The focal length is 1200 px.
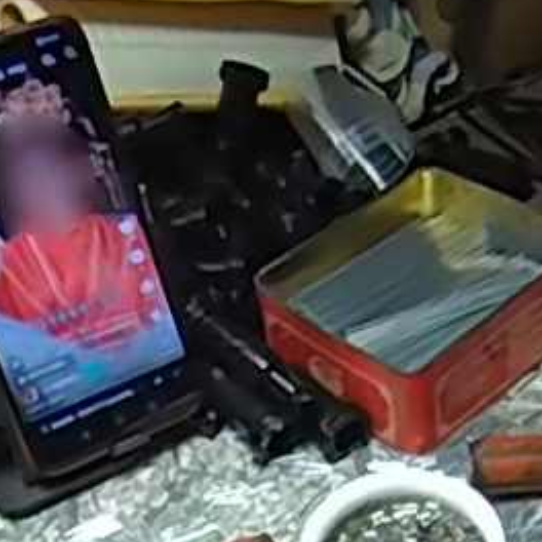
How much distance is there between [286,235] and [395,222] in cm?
6.3

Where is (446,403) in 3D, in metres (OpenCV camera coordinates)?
(0.073, 0.055, 0.496)

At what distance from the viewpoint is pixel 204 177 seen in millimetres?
574

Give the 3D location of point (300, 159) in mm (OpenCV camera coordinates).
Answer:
(16, -59, 644)

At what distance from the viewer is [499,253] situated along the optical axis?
0.587 metres

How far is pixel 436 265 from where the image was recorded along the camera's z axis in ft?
2.004

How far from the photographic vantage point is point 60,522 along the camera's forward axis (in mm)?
498

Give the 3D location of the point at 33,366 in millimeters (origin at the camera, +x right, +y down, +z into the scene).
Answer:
(-93, 38, 483)

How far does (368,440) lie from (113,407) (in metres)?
0.107

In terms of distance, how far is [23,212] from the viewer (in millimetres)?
474

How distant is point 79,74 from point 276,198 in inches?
5.84

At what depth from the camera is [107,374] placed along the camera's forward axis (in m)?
0.496

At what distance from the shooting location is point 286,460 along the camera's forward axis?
0.509m

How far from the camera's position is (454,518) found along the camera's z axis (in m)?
0.450

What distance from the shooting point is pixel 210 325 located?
1.692 feet

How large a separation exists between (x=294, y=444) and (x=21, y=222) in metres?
0.146

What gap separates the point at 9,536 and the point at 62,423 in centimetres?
5.2
